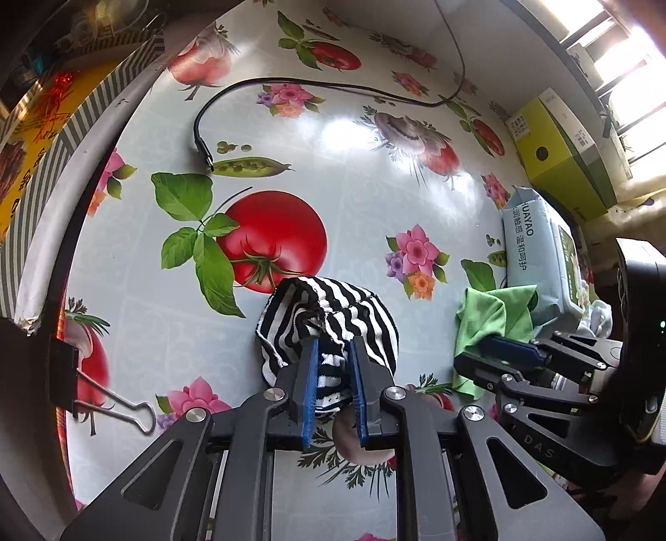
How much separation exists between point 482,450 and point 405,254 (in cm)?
14.8

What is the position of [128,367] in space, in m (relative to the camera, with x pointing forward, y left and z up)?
(0.110, 0.120, -0.052)

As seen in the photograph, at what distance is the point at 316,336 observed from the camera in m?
0.119

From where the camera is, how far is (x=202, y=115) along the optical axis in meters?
0.152

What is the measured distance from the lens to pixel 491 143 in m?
0.279

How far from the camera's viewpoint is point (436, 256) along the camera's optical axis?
19.1 cm

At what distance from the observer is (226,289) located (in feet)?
0.458

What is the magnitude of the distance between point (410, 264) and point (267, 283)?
102 millimetres

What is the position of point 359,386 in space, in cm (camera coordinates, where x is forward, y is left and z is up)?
(8.4, -1.0, -3.8)

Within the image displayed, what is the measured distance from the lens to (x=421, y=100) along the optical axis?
24.6cm

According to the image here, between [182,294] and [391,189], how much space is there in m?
0.167

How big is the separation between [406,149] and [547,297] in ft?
0.611

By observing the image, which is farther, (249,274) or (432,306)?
(432,306)

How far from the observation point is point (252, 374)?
13.4cm

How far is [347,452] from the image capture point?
13.9 centimetres

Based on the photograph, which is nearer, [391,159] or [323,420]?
[323,420]

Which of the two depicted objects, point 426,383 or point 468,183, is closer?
point 426,383
